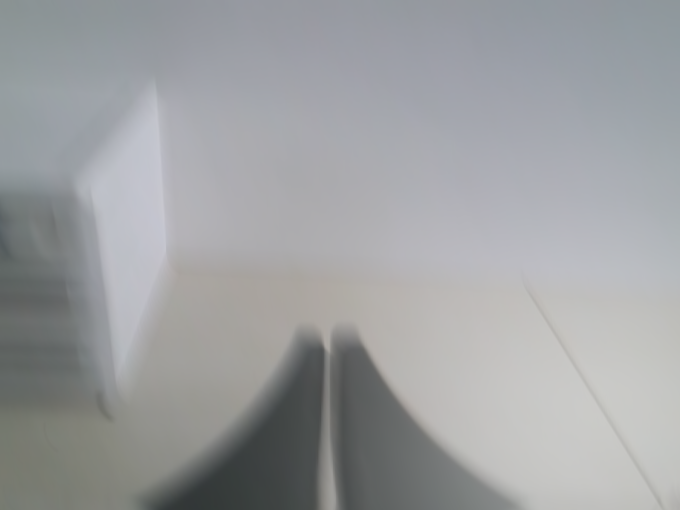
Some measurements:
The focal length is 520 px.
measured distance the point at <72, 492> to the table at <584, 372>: 54.1cm
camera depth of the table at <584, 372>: 61.8cm
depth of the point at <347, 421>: 8.3cm
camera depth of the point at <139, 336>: 58.0cm
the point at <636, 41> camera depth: 58.6cm
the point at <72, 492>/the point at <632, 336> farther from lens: the point at <632, 336>
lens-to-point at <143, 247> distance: 56.9cm
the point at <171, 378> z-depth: 54.8cm
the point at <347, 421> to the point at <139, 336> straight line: 55.0cm
